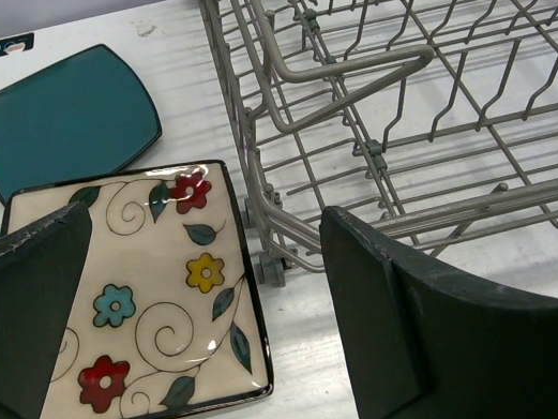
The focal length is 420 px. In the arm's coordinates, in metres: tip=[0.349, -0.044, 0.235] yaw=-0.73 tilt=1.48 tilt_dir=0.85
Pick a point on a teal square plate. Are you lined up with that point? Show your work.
Teal square plate: pixel (65, 120)
Where the gripper would land if lowered vertically: (238, 341)
Error right in the image ~ -0.182 m
Error up in the image ~ 0.225 m
Image right, in the arm's axes = (cos(yaw), sin(yaw)) = (cos(-0.73), sin(-0.73)) = (0.745, -0.667)
Image up, in the arm's axes = (-sin(yaw), cos(yaw)) = (0.667, 0.745)
Move = error right * image right + error up * image up = -0.182 * (0.745, -0.667) + 0.225 * (0.667, 0.745) = (0.014, 0.289) m
Goal = tip + move = (0.349, -0.044) + (0.014, 0.289) = (0.363, 0.245) m
Distance to move = sqrt(0.014**2 + 0.289**2) = 0.289 m
Lined up (within 0.02 m)? 0.289 >= 0.02, so no
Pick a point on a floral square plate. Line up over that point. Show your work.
Floral square plate: pixel (151, 302)
Where the gripper would land if lowered vertically: (238, 341)
Error right in the image ~ -0.071 m
Error up in the image ~ 0.029 m
Image right, in the arm's axes = (cos(yaw), sin(yaw)) = (cos(-0.73), sin(-0.73)) = (0.745, -0.667)
Image up, in the arm's axes = (-sin(yaw), cos(yaw)) = (0.667, 0.745)
Move = error right * image right + error up * image up = -0.071 * (0.745, -0.667) + 0.029 * (0.667, 0.745) = (-0.034, 0.069) m
Goal = tip + move = (0.349, -0.044) + (-0.034, 0.069) = (0.315, 0.025) m
Distance to move = sqrt((-0.034)**2 + 0.069**2) = 0.077 m
Already lined up (within 0.02 m)? 0.077 >= 0.02, so no
